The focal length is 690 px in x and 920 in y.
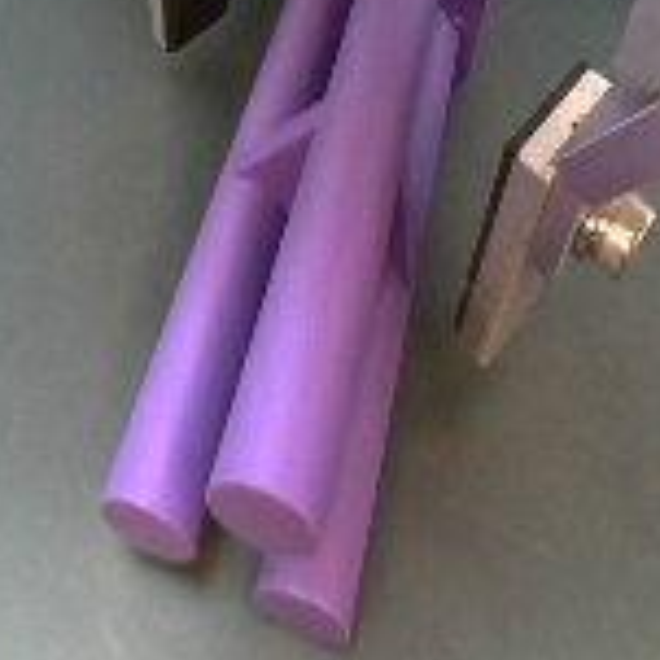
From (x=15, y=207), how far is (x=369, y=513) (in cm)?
9.4

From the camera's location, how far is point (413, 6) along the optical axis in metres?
0.12

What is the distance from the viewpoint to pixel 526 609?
0.405ft

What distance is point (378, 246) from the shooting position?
0.10 meters

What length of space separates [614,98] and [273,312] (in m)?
0.06

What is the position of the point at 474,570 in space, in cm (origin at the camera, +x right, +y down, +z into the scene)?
(2.5, 3.2, 12.5)

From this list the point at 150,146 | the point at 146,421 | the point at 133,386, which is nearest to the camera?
the point at 146,421

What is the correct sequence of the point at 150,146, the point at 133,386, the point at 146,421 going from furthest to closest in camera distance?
the point at 150,146 → the point at 133,386 → the point at 146,421

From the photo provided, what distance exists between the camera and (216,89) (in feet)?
0.56

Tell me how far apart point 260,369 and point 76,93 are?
0.10 meters

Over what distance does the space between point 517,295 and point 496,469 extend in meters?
0.03

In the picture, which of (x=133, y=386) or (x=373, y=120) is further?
(x=133, y=386)

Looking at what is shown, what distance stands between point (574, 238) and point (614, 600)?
49mm

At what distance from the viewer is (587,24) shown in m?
0.20

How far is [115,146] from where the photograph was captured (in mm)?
159

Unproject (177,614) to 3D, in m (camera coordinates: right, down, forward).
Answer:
(-0.026, 0.036, 0.115)

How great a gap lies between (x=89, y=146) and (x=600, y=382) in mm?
121

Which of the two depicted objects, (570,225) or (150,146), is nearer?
(570,225)

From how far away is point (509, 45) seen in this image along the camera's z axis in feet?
0.63

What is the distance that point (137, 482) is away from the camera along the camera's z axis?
0.331 ft

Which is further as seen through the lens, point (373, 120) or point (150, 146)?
point (150, 146)

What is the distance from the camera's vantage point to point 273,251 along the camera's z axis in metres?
0.12

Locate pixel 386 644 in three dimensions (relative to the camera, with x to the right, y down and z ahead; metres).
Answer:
(0.009, 0.039, 0.118)
